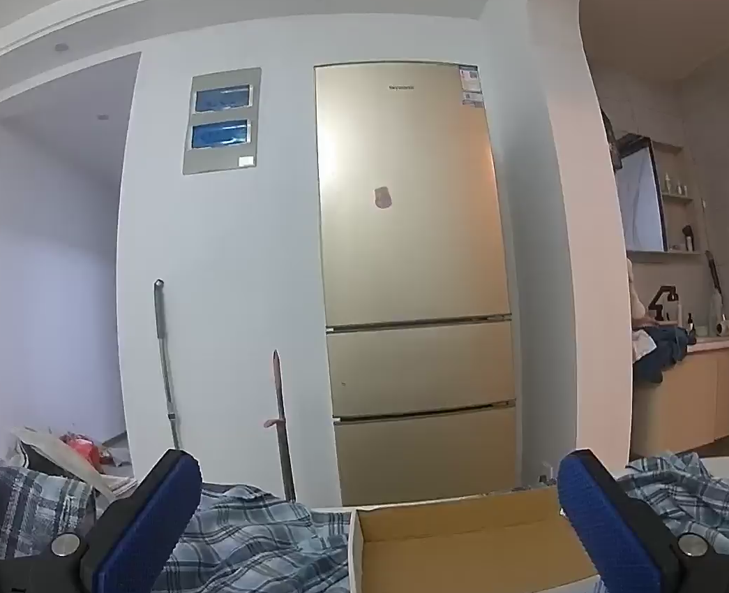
How far into the scene is the point at (484,540), counting from the camera? Approximately 37 cm
How distant is the point at (386,138) from the point at (192,40)? Approximately 133 cm
Can you tell me whether the point at (497,237) or the point at (192,40) is closer to the camera? The point at (497,237)
Tell me if the point at (242,299) is nearer to the camera than 300 cm. (Y/N) Y
